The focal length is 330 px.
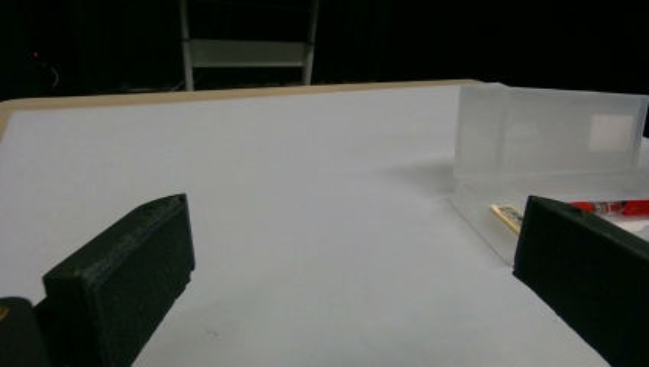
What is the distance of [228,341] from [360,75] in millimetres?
2092

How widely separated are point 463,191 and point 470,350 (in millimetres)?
125

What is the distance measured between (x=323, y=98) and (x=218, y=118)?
15.1 cm

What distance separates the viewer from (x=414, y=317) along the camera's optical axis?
0.172 meters

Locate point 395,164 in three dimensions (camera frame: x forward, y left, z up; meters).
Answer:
(0.310, -0.066, 0.018)

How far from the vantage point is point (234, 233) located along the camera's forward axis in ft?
0.683

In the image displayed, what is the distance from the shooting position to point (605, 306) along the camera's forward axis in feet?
0.230

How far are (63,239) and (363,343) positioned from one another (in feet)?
0.574

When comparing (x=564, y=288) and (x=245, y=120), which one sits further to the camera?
(x=245, y=120)

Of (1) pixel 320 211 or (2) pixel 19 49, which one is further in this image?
(2) pixel 19 49

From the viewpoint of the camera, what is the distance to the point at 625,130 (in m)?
0.305

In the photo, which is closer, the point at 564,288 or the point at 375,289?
the point at 564,288

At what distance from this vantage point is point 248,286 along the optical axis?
17.6 centimetres

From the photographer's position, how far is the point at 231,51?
1347mm

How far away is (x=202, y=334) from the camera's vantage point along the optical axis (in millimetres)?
151

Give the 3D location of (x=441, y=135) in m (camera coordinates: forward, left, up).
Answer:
(0.383, -0.135, 0.056)

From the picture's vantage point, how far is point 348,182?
0.896 ft
